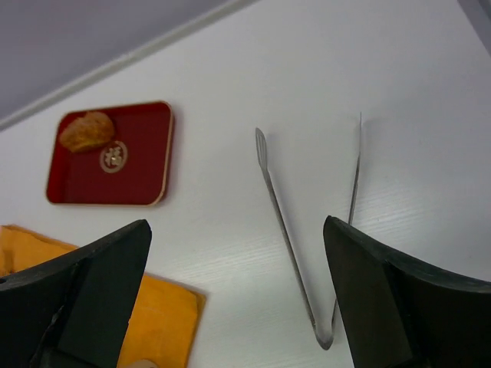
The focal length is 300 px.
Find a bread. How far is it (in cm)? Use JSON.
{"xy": [89, 132], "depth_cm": 49.0}
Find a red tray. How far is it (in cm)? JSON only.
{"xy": [126, 172], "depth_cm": 48.2}
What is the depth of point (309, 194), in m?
0.385
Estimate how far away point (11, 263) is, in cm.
51.2
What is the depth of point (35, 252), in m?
0.498
